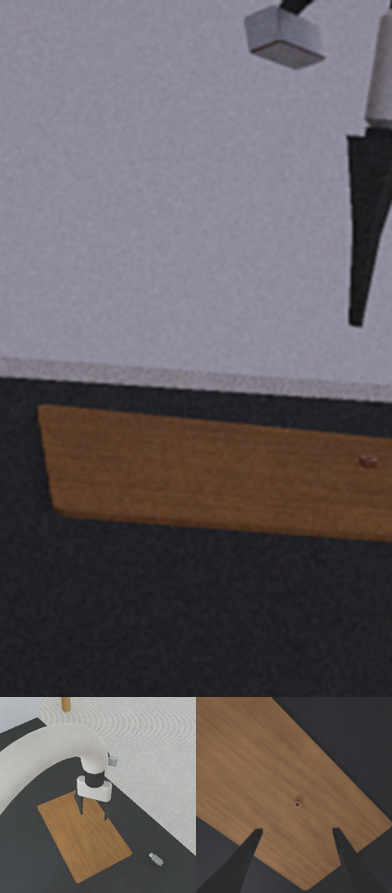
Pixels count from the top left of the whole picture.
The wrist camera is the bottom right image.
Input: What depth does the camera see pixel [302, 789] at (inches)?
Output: 9.6 in.
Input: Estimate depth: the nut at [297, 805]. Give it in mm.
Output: 253 mm.
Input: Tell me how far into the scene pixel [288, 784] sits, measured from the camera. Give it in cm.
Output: 24.4 cm.
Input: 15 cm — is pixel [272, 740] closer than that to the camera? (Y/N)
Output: N.
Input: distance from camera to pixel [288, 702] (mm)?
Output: 208 mm.
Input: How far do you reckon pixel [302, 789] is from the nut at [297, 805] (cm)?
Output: 2.7 cm.
